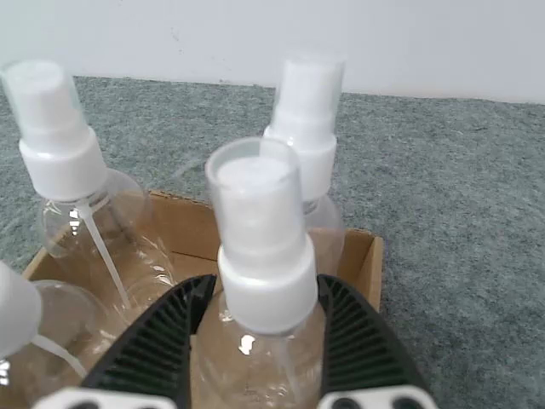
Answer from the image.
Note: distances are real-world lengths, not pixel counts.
Estimate the distance that separates the spot at <475, 44> and the spot at <232, 362>.
348 millimeters
Give me the depth of the spot at <371, 114>.
362 millimeters
Between the spot at <371, 114> and the spot at <90, 135>, how far is it?
281 millimeters
Is the spot at <400, 40> less than 200 millimeters from the camera? Return a boolean.
False
